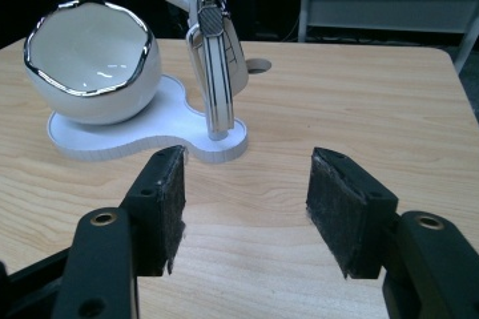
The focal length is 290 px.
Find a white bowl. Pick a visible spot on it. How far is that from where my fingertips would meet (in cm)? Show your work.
Where the fingertips would meet: pixel (245, 176), depth ≈ 11.2 cm
White bowl: pixel (93, 57), depth ≈ 34.2 cm
Ahead = object depth - fingertip depth = 34.2 - 11.2 = 23.0 cm
Right of the fingertips ≈ -16.2 cm
Down from the fingertips ≈ -12.7 cm
Total distance = √(ahead² + right² + down²) = √(23.0² + (-16.2)² + (-12.7)²) = 30.9 cm
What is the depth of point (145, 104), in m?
0.315
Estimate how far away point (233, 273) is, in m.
0.200
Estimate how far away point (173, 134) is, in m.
0.298
